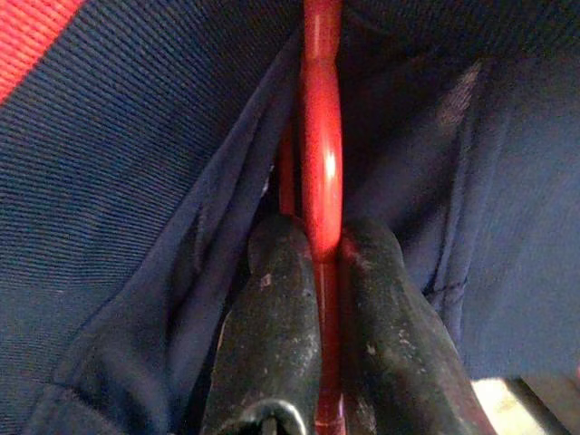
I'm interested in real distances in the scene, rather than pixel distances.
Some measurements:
Q: What's the as-the-crow-flies distance from pixel 307,199 to pixel 385,316?
A: 33 millimetres
Q: i need the depth for pixel 307,199
A: 84 millimetres
Q: In this picture, how far from the camera is pixel 171,114?
A: 83 millimetres
